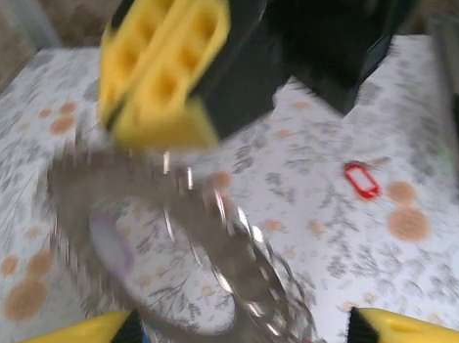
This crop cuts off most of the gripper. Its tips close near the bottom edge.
- jaw tips to the red tag seen at (x=356, y=172) forward along the gripper's pointing direction (mm): 323
- end effector lateral offset to the red tag seen at (x=356, y=172) (mm): 131 right
